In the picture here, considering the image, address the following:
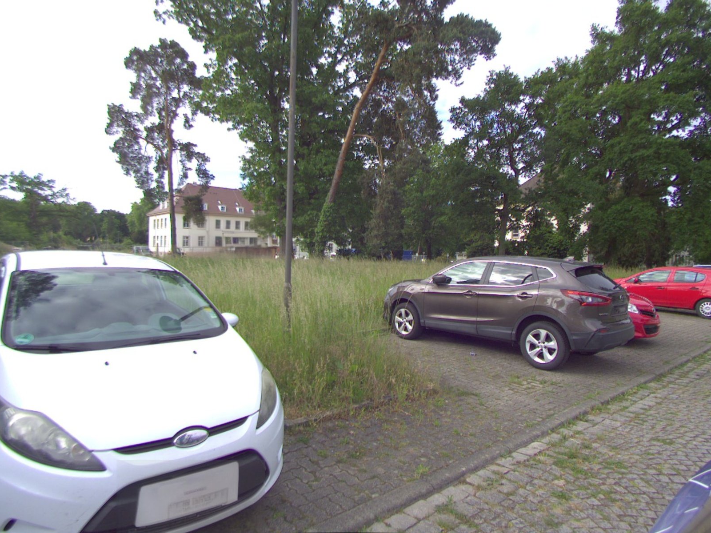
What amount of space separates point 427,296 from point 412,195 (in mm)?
51222

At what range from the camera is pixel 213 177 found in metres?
44.8

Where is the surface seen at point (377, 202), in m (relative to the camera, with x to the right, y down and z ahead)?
(1.46, -4.04, 28.77)

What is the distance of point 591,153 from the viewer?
4444 centimetres

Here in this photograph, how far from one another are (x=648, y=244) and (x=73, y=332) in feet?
213

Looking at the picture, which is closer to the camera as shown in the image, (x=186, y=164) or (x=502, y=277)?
(x=502, y=277)

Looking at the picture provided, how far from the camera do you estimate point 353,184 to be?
3747 cm

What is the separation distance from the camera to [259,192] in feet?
115

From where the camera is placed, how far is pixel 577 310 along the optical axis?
615 cm

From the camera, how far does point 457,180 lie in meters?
35.0

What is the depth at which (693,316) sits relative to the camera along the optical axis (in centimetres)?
1309

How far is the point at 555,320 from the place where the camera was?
636 centimetres

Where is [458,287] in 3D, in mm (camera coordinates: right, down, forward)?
(1758, 343, 7530)

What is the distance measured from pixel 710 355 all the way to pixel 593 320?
11.3 feet

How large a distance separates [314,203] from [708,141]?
38959 mm

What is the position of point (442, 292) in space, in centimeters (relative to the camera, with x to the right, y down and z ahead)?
(151, 44, 767)

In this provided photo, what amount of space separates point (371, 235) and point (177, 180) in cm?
2527

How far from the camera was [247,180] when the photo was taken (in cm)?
3618

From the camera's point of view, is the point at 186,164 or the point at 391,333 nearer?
the point at 391,333

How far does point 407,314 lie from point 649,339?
4954 millimetres

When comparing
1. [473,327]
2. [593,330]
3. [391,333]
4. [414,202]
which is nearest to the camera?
[593,330]

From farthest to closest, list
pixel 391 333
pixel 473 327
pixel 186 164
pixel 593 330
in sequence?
1. pixel 186 164
2. pixel 391 333
3. pixel 473 327
4. pixel 593 330

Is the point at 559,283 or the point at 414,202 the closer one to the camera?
the point at 559,283
